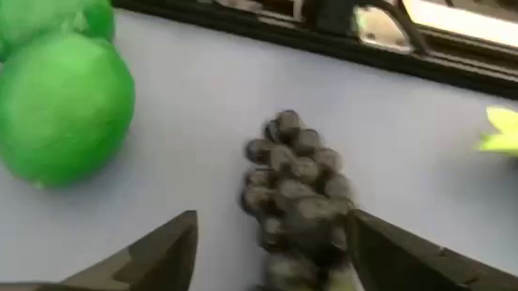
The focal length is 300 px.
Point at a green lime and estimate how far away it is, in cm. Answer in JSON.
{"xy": [61, 102], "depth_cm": 12.6}
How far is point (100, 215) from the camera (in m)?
0.160
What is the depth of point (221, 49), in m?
0.256
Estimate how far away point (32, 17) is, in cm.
16.3
